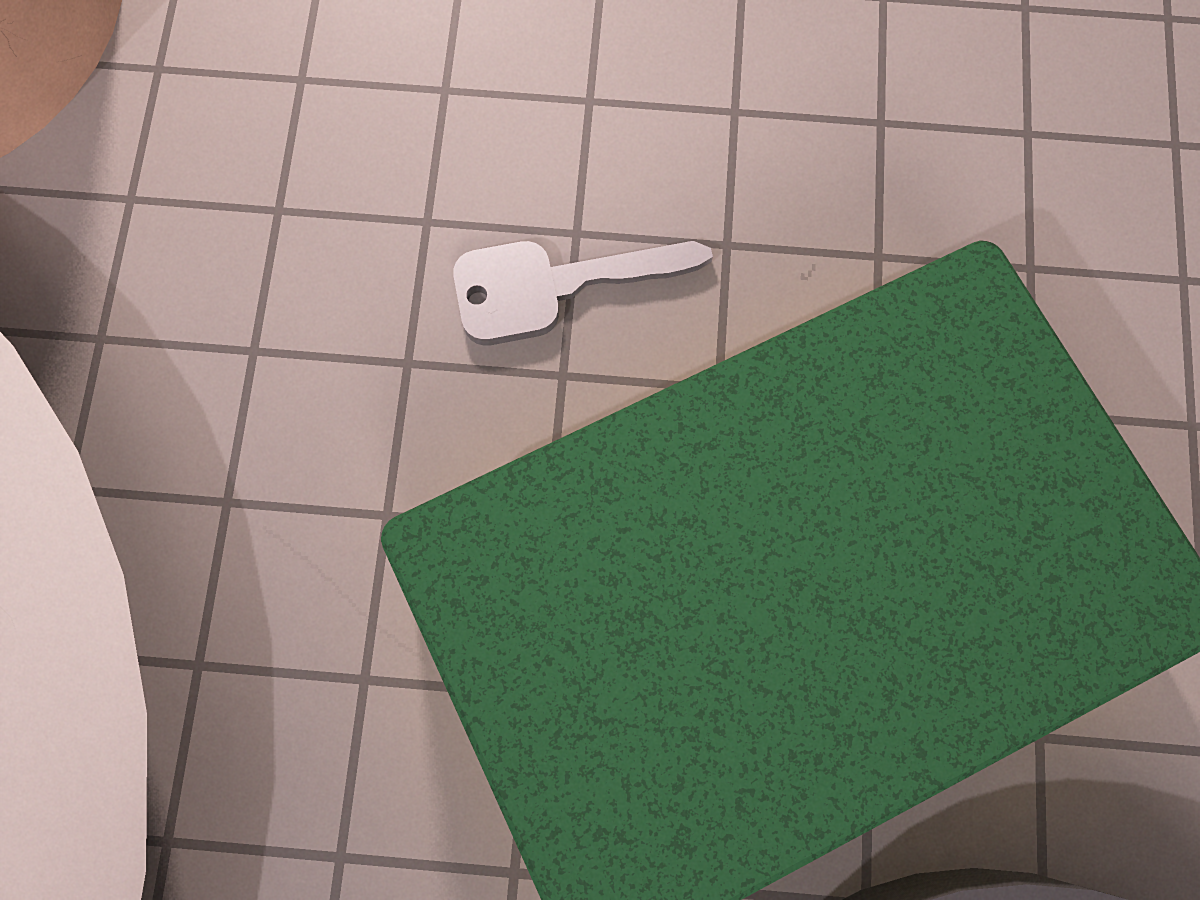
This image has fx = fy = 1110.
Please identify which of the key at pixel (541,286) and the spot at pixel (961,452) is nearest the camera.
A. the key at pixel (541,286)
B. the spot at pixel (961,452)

B

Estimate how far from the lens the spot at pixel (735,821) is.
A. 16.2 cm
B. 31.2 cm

A

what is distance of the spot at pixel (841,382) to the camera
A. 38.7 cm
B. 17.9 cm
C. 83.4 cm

B

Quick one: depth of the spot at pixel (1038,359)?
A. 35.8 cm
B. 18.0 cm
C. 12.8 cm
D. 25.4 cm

B

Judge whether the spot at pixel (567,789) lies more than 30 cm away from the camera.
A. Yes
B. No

B

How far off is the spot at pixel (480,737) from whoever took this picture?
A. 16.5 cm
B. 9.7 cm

A

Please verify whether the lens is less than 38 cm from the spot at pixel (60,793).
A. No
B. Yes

B

